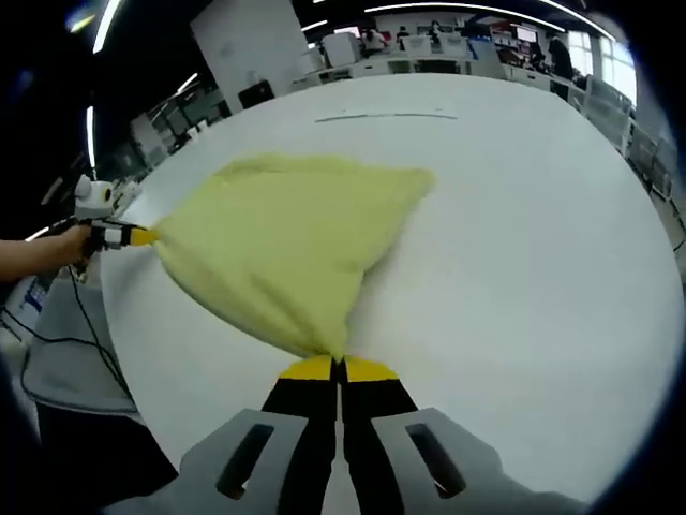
Q1. Determine whether the spot at x=181, y=415 is positioned at a distance of less than 8 cm from the camera. (Y/N)
A1. N.

Q2. If I'm looking through this camera, how far away is the spot at x=492, y=181 in centimetres?
A2. ~18.1 cm.

Q3. From where this photo was taken, how far away is the spot at x=187, y=388 in centimetres?
A3. ~13.1 cm.

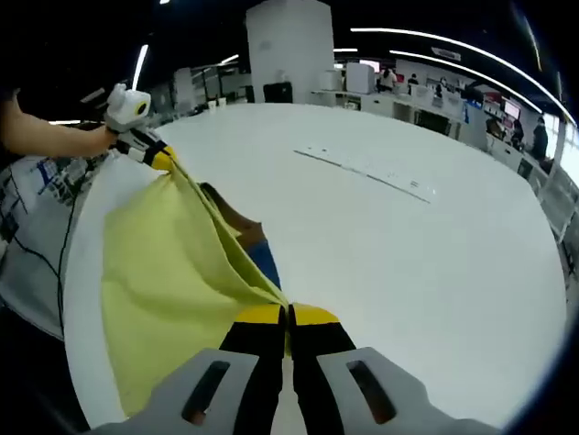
Q4. Determine whether the spot at x=199, y=118 is positioned at a distance of less than 250 cm from the camera. (Y/N)
A4. Y.

Q5. If I'm looking through this camera, how far away is the spot at x=323, y=63 in centimetres?
A5. ~237.9 cm.

Q6. From where this photo was taken, how far away is the spot at x=210, y=89 in centimetres?
A6. ~534.7 cm.

